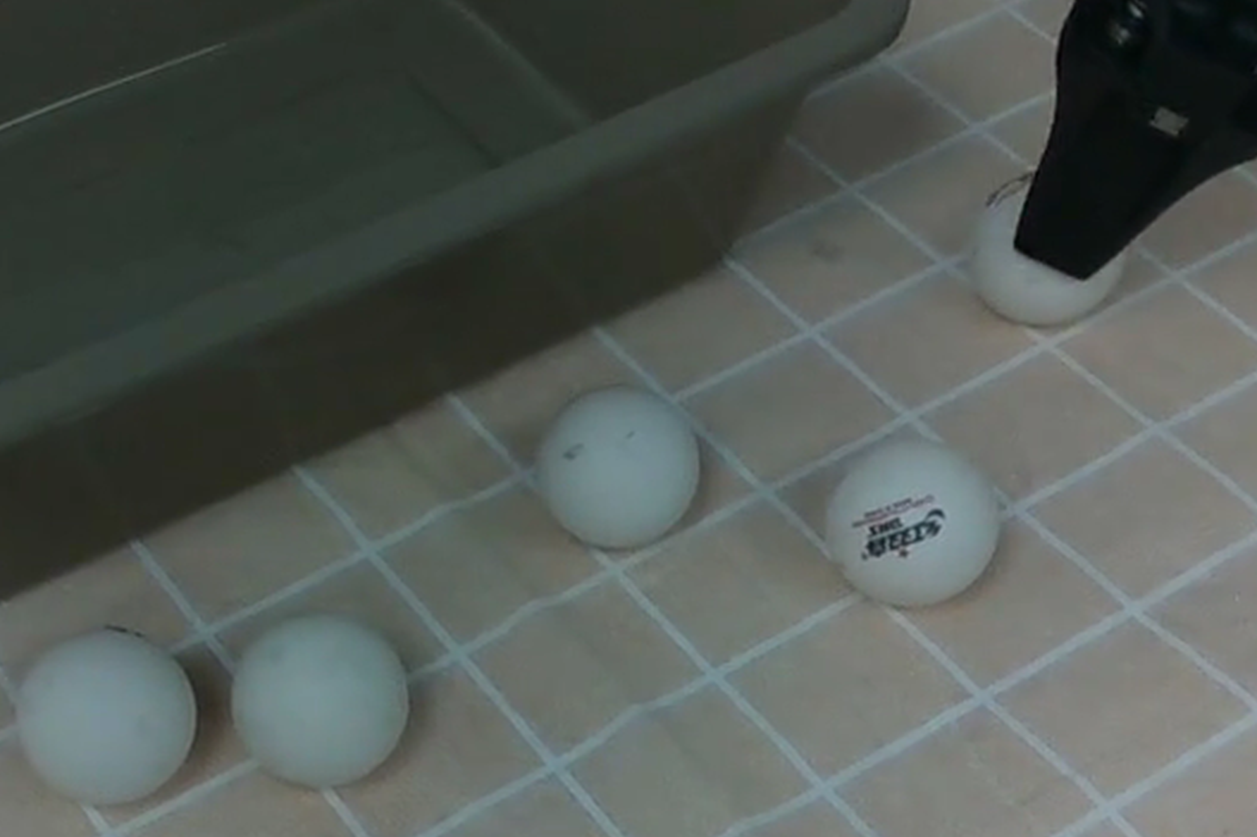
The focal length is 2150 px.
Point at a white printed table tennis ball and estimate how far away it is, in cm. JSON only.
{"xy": [318, 697], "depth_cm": 46.8}
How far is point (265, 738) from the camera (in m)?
0.474
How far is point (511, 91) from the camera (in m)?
0.655
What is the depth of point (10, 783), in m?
0.497
